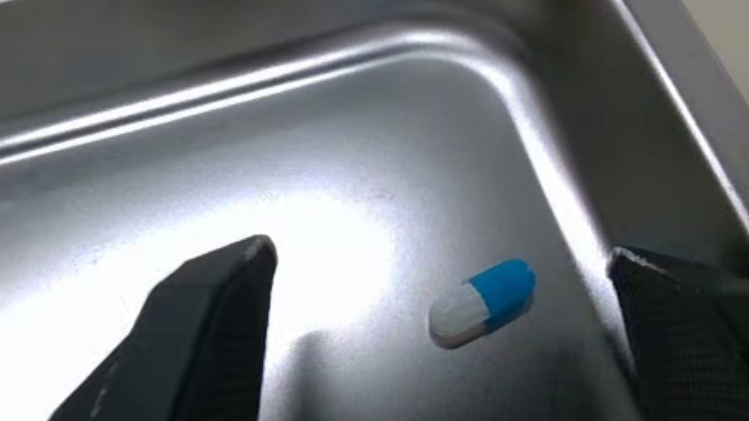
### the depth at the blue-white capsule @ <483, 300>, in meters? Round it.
0.12 m

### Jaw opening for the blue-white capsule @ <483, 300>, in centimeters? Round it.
1 cm

